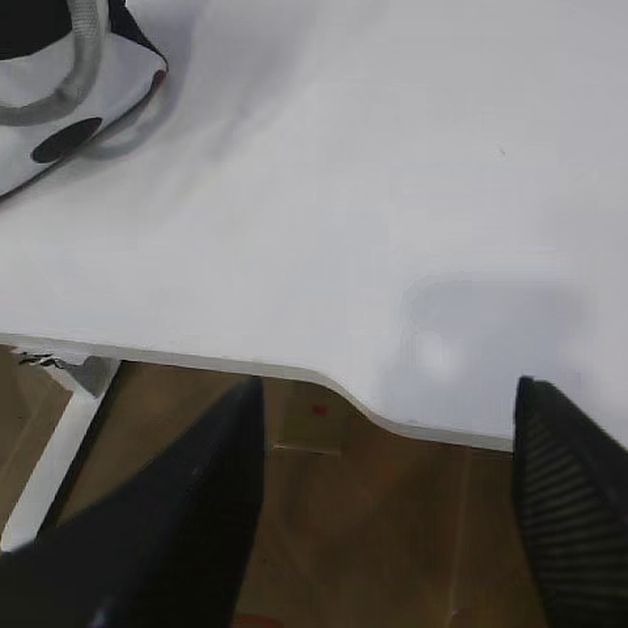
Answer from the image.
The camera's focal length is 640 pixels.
(1) how much further forward from the gripper tips to the bag seen at <62, 68>
Give it in centimetres.
Solution: The bag seen at <62, 68>: 32.2 centimeters.
(2) For the hand to aim right at the bag seen at <62, 68>, up or down according to its camera?
Solution: I'd say up.
(3) Is the bag seen at <62, 68> found on the right side of the jaws from the camera's view?
Solution: No.
